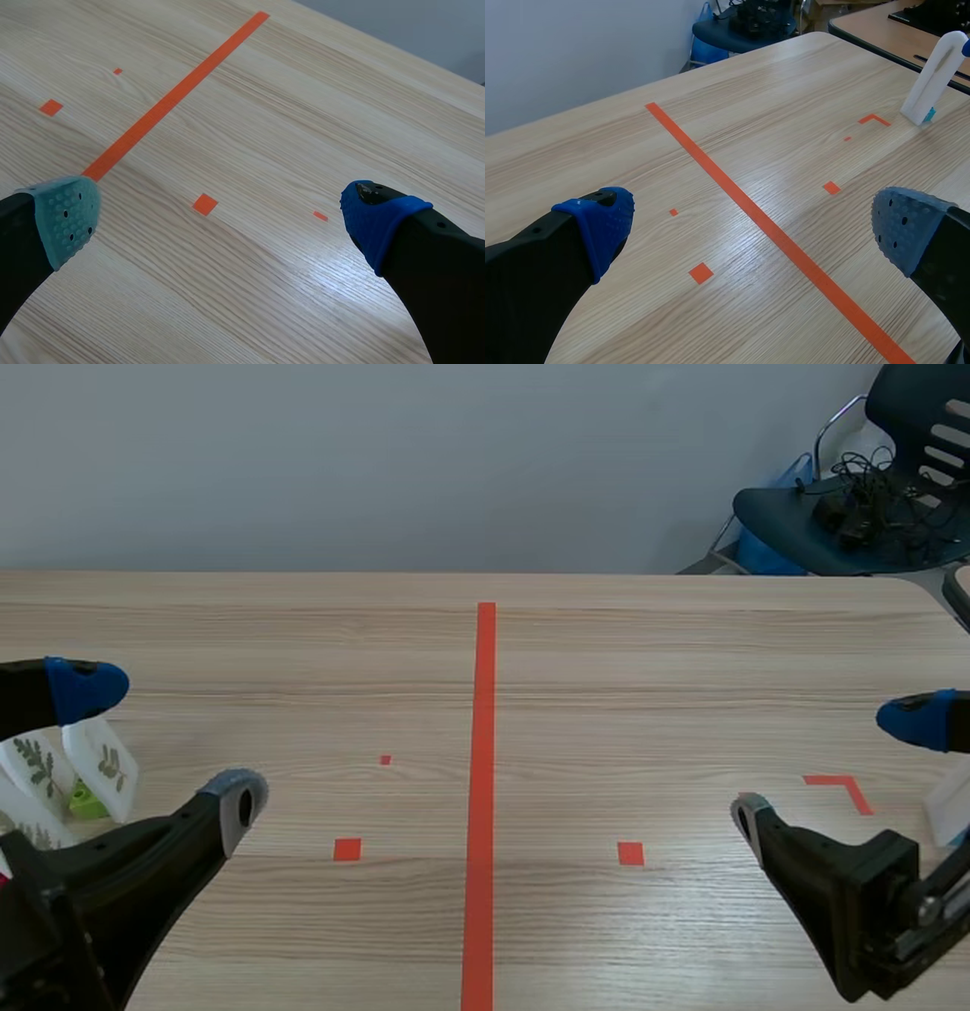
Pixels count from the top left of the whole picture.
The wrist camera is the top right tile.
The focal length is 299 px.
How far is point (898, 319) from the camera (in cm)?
30.0
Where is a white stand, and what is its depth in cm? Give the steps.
Location: (932, 76)
Opposite edges: (922, 68), (947, 83)
Apparent size = √((947 - 922)² + (83 - 68)²) = 29 px
True size ≈ 4.5 cm
Distance = focal length · true size / apparent size = 299 · 4.5 / 29 = 46.4 cm
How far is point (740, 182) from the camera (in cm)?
41.5
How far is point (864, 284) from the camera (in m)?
0.324
